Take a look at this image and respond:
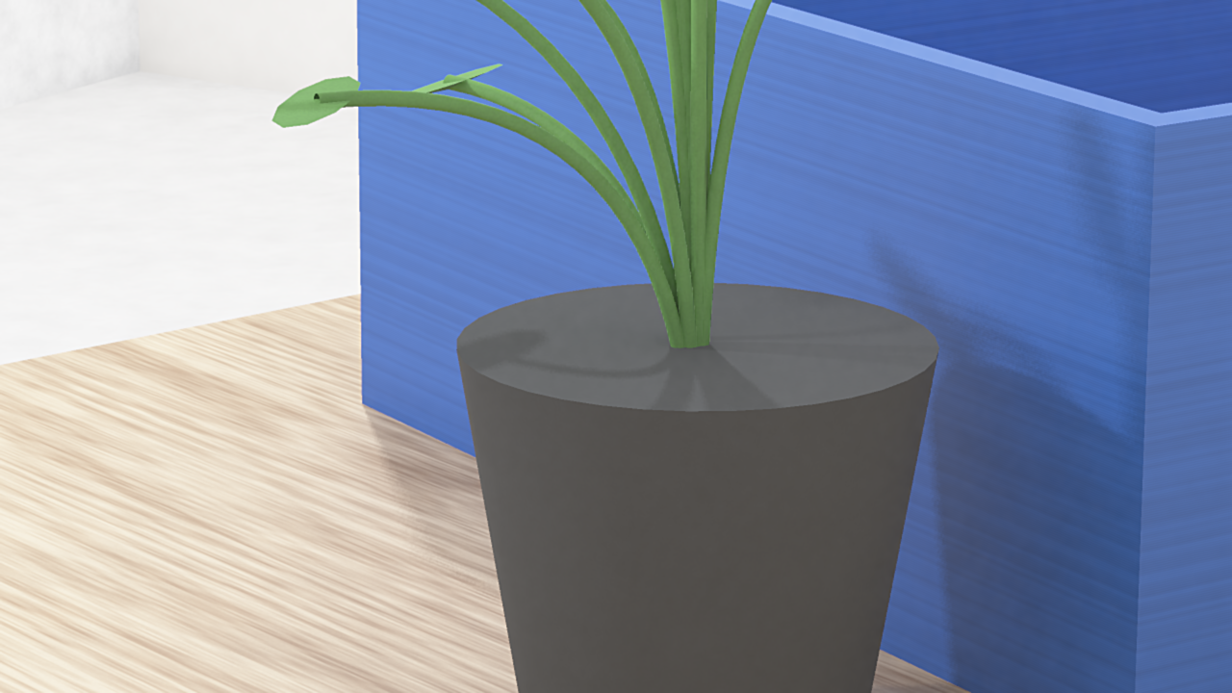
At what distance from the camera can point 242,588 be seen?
50.48 inches

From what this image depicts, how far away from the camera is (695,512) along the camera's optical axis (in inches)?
42.45

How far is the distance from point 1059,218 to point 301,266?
3182 millimetres

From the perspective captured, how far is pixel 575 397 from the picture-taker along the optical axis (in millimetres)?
1078

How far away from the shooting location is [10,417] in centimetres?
145.0

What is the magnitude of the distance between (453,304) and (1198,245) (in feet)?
1.155

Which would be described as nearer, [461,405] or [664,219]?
[664,219]

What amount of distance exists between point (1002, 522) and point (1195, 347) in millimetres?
83

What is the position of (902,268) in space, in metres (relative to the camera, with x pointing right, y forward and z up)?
(0.077, 1.197, 0.021)

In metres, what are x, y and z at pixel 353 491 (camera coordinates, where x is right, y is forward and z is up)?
(-0.081, 1.373, -0.045)

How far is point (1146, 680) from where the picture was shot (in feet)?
3.738

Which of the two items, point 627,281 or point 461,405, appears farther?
point 461,405

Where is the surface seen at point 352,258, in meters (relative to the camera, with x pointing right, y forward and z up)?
(-0.257, 4.320, 0.086)

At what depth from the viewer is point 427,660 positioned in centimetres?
122.3

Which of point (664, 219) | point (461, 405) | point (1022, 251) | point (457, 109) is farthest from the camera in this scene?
point (461, 405)

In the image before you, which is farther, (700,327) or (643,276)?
(643,276)

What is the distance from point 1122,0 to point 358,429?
0.343 m

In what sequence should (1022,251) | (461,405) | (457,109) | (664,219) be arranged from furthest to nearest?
1. (461,405)
2. (664,219)
3. (1022,251)
4. (457,109)

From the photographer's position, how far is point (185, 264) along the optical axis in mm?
4296

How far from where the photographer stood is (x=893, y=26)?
153.9 cm

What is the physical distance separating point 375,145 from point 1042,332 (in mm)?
347

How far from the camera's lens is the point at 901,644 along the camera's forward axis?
1.224 meters

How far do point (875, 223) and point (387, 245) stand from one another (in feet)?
0.896
